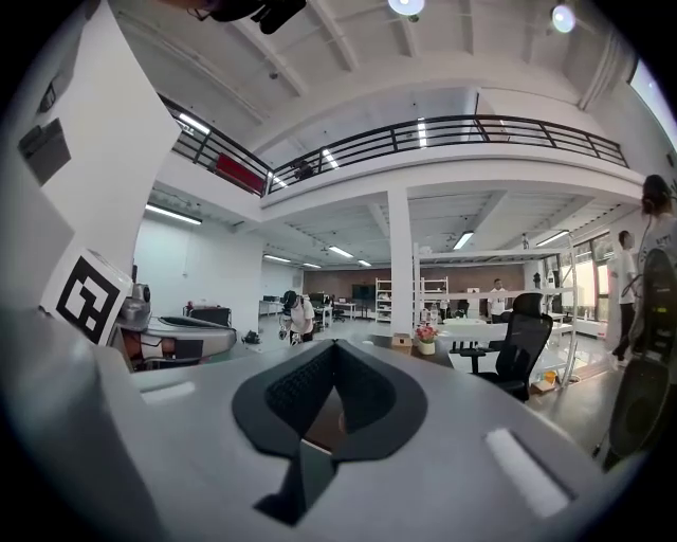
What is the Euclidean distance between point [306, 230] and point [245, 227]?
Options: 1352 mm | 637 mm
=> 1352 mm
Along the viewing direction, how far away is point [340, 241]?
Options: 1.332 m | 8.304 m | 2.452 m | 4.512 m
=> 4.512 m
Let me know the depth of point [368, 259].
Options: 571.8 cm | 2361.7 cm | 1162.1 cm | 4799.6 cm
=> 571.8 cm
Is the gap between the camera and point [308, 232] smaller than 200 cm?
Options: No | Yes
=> No
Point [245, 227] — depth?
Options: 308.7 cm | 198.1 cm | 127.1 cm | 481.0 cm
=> 308.7 cm
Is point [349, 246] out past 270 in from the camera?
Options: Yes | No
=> No
